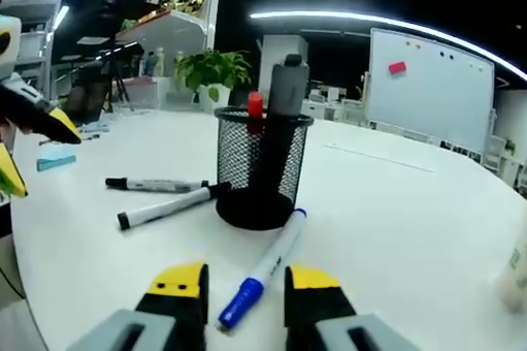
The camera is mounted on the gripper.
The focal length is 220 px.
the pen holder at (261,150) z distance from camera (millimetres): 161
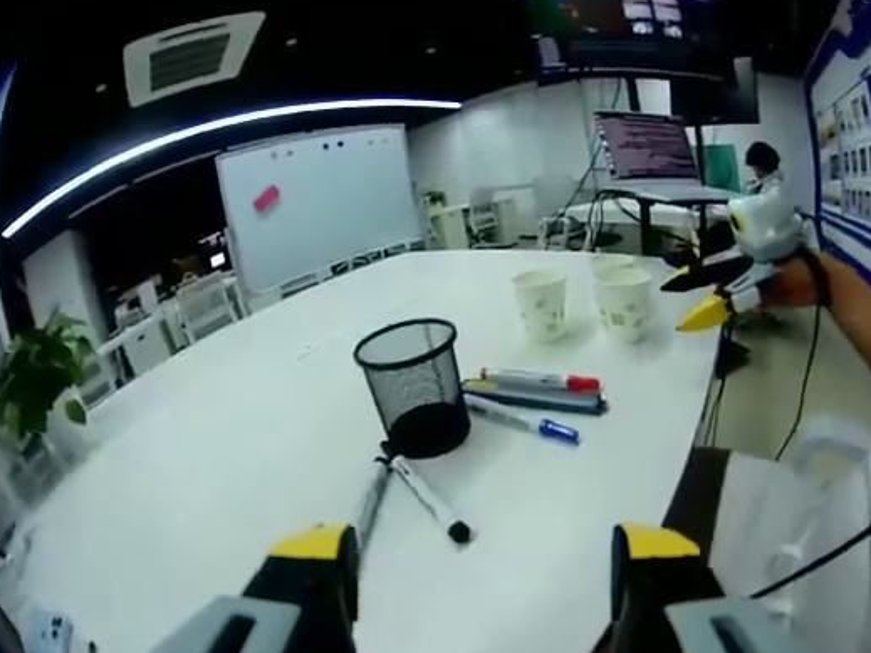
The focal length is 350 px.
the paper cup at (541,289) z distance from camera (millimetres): 422
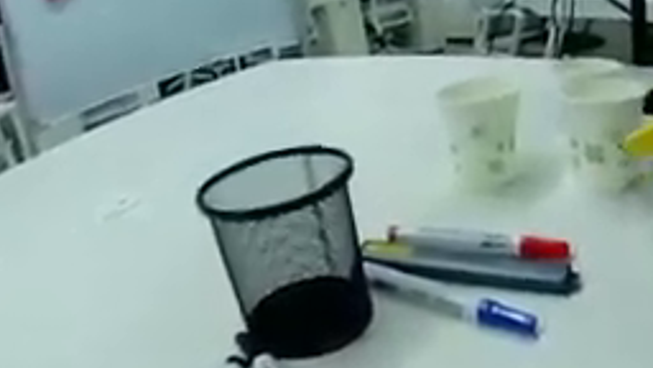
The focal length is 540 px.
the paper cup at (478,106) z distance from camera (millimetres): 417
